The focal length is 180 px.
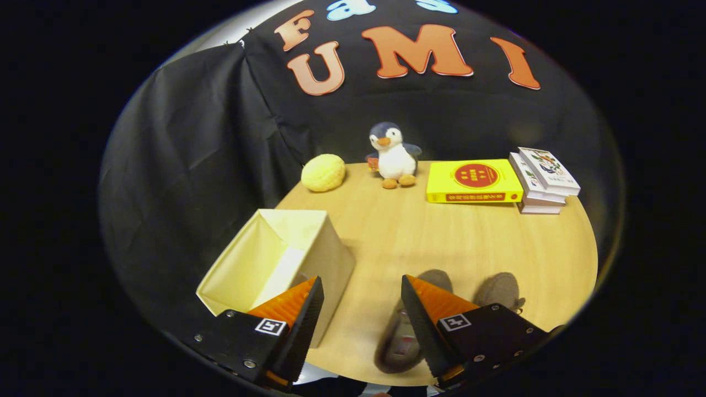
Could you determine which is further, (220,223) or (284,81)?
(220,223)

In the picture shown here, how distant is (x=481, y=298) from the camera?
0.676 ft

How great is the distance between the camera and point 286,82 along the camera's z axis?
26.29 inches

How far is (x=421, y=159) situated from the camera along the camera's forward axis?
72.3 cm

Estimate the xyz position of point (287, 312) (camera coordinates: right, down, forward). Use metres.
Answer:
(-0.042, 0.073, 0.083)

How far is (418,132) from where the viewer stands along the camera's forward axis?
2.095 ft

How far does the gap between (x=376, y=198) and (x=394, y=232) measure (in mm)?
159

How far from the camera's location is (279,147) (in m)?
0.960

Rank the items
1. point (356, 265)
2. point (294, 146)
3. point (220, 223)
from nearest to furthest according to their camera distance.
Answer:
point (356, 265)
point (220, 223)
point (294, 146)

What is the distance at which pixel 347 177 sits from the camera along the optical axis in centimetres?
68.9

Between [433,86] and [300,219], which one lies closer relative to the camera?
[300,219]

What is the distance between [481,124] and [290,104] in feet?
3.005

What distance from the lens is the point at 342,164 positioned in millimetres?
640

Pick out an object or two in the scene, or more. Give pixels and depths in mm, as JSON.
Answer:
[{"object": "pale cream storage box", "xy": [259, 259], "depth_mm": 364}, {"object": "wooden table", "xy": [441, 237], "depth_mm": 366}, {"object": "plush penguin", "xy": [392, 155], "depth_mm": 518}, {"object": "yellow book", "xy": [473, 181], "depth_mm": 402}, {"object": "yellow round cushion", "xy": [323, 172], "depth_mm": 596}]

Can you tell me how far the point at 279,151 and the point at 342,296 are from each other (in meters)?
0.983

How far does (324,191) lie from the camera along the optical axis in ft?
2.135

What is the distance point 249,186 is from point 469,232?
1.068 metres

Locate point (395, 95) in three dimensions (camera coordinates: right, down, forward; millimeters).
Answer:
(141, -480, 557)
